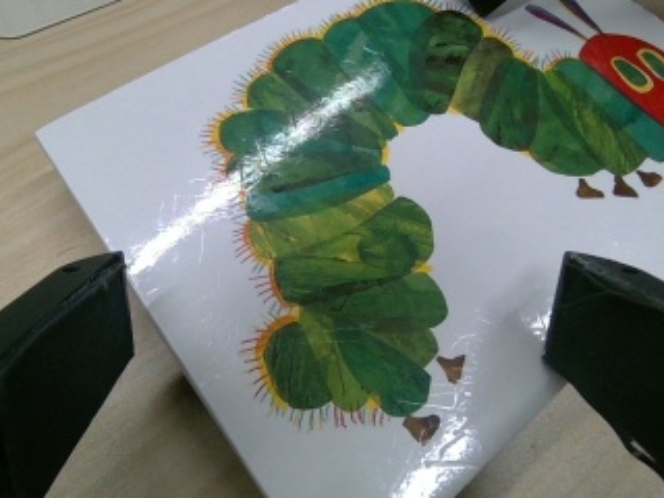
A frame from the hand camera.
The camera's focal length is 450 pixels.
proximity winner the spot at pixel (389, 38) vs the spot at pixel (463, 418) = the spot at pixel (463, 418)
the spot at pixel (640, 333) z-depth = 7.4 centimeters
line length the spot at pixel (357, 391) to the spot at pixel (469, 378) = 2.3 centimeters
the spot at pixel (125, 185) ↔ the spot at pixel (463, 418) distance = 8.9 centimeters
